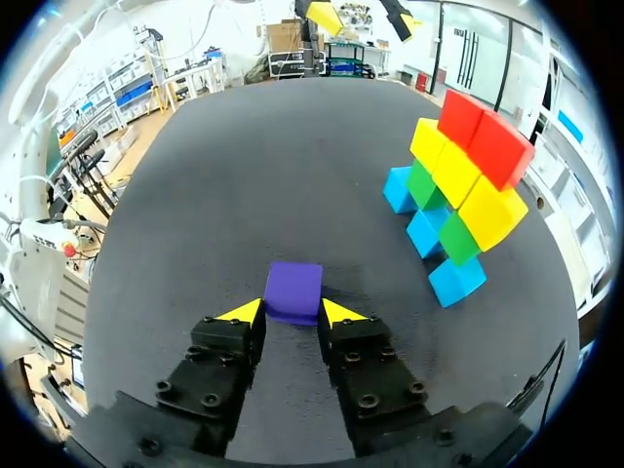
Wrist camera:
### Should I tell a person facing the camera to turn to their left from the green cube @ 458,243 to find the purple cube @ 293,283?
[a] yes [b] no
[b] no

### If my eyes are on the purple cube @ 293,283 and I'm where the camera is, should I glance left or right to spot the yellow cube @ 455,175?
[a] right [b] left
[a] right

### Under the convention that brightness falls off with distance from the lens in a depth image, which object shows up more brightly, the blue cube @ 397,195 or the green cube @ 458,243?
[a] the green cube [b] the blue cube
[a] the green cube

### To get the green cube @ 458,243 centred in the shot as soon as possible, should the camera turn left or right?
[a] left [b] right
[b] right

